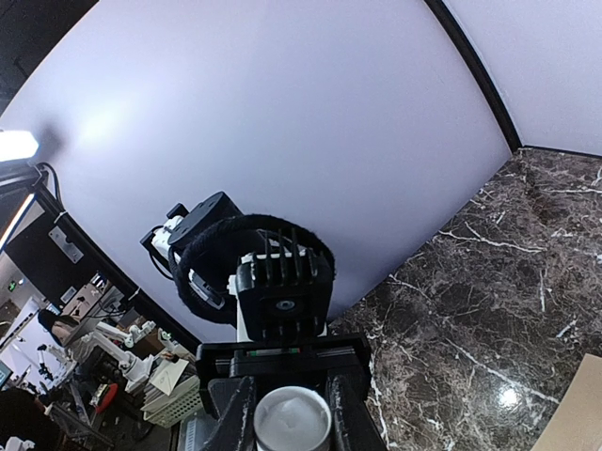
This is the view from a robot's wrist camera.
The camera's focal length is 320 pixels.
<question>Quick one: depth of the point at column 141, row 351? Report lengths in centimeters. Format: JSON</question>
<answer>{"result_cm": 120.5}</answer>
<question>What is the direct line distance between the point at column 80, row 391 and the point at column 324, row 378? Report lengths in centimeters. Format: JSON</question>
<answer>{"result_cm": 361.7}</answer>
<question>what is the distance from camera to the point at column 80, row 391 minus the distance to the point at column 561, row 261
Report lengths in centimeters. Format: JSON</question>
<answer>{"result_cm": 211.9}</answer>
